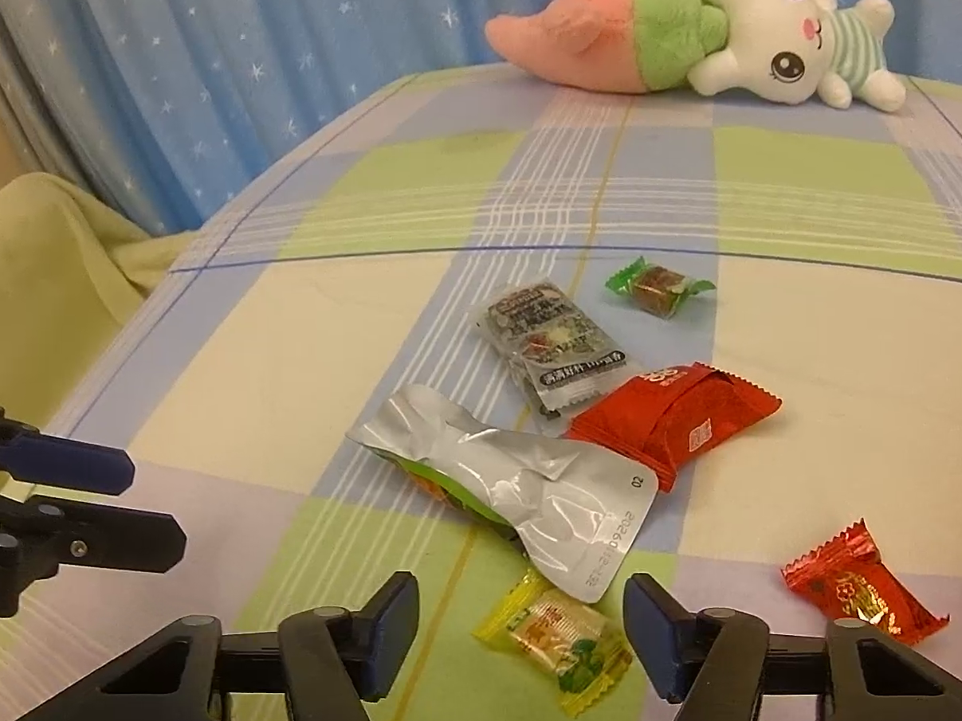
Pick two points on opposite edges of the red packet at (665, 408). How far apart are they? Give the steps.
Actual size ≈ 3.5 cm
Endpoints: (640, 374), (699, 453)
Size in pixels = √((699 − 640)² + (453 − 374)²) = 99 px
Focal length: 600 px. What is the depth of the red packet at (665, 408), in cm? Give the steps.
Distance = focal length × actual size / size in pixels = 600 × 3.5 / 99 = 21.2 cm
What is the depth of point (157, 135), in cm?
89.3
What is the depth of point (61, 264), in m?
0.928
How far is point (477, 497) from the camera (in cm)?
19.2
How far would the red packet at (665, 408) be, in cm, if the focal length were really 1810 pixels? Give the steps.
Distance = focal length × actual size / size in pixels = 1810 × 3.5 / 99 = 64.0 cm
